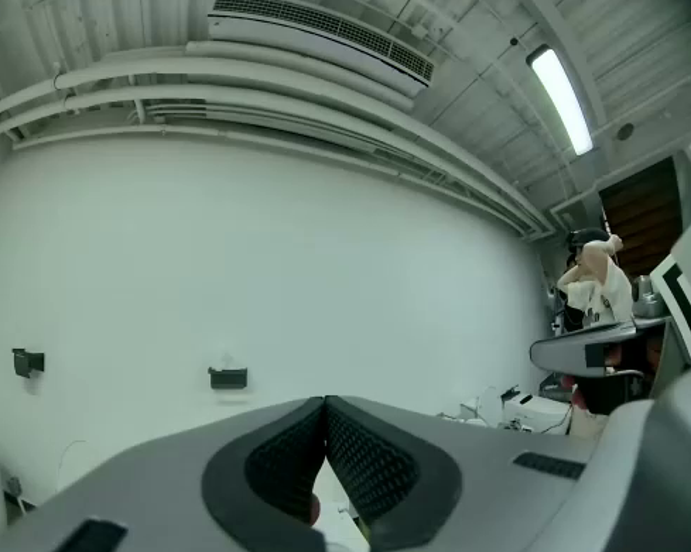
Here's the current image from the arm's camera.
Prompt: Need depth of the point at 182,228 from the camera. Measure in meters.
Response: About 0.878 meters

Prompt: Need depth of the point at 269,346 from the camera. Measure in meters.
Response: About 0.929 meters

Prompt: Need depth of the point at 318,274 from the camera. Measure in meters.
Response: About 1.150 meters

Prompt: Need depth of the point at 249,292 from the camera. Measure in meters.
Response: About 0.955 meters

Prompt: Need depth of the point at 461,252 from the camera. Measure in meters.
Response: About 1.852 meters

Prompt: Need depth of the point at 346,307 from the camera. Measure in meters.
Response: About 1.175 meters

